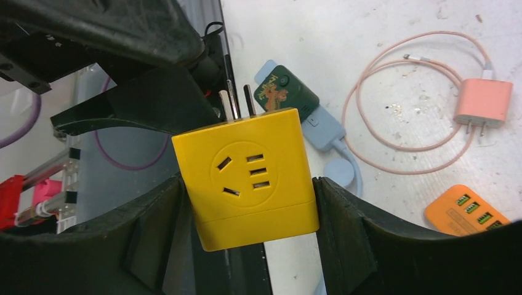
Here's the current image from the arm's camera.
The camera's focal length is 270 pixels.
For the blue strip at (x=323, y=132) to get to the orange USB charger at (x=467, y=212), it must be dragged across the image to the right.
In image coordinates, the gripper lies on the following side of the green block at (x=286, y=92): left.
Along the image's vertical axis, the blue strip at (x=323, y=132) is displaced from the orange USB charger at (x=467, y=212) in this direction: up.
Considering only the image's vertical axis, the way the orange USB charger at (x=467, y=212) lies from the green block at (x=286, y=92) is down.
